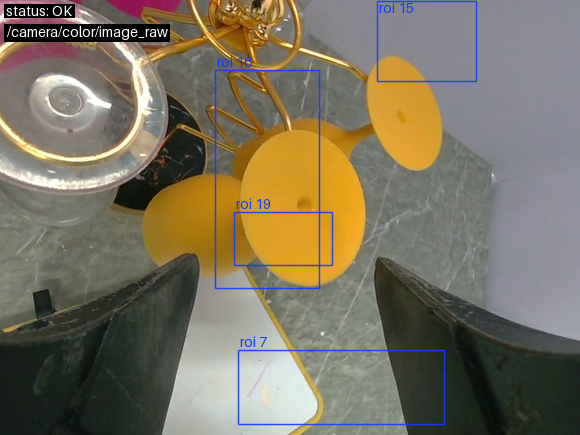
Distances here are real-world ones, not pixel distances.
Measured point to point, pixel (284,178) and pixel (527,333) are 11 centimetres apart.
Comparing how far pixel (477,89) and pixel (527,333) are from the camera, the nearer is pixel (527,333).
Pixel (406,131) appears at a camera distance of 23 centimetres.
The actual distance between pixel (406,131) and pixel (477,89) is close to 54 centimetres.
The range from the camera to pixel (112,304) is 9 centimetres.
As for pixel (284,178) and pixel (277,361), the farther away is pixel (277,361).
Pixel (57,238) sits 37 centimetres from the camera.
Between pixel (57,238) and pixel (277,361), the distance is 27 centimetres.
